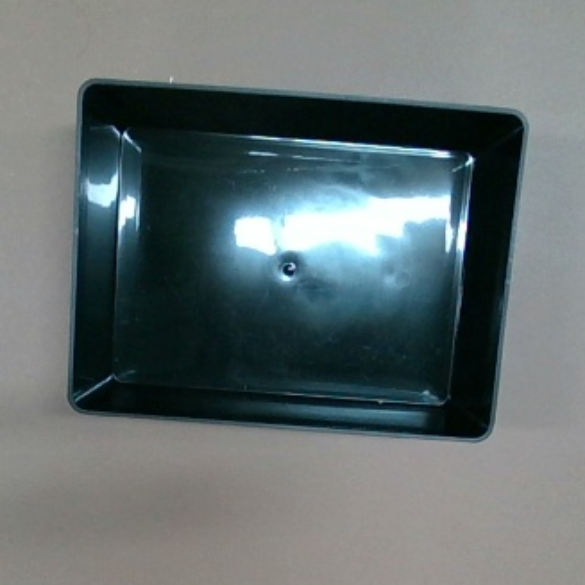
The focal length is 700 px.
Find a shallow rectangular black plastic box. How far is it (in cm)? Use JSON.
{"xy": [292, 258], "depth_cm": 59.8}
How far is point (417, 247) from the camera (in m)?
0.595
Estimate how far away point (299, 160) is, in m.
0.587
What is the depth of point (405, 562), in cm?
63.4
